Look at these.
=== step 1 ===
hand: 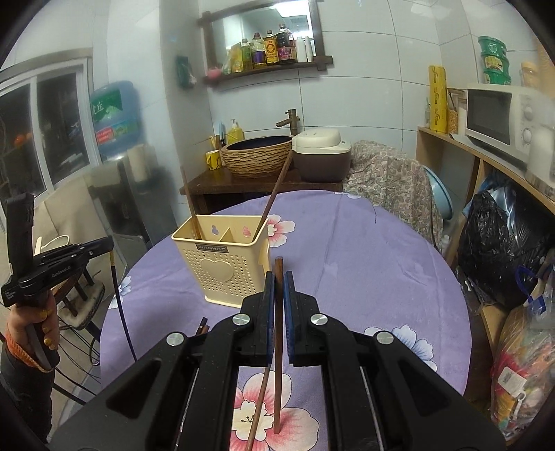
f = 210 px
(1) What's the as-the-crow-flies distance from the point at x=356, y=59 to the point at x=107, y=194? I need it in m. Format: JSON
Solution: {"result_m": 1.531}
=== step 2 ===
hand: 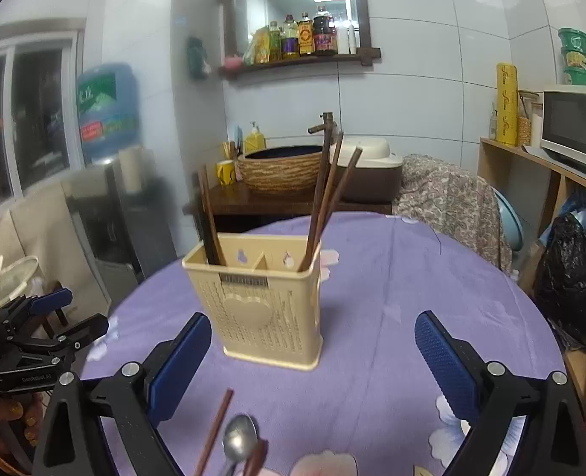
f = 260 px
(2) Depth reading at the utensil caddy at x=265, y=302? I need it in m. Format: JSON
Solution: {"result_m": 0.255}
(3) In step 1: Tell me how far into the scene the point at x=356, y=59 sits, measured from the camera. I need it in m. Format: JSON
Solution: {"result_m": 0.856}
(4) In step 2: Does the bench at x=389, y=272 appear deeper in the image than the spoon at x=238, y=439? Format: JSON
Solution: {"result": true}
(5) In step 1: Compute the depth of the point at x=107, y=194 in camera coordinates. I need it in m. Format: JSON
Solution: {"result_m": 0.861}
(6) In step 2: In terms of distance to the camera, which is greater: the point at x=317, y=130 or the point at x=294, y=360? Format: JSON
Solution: {"result": "point at x=317, y=130"}
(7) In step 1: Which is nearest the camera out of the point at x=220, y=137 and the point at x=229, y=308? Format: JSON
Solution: {"result": "point at x=229, y=308"}
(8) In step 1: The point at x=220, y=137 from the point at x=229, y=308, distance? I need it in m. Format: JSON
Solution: {"result_m": 1.157}
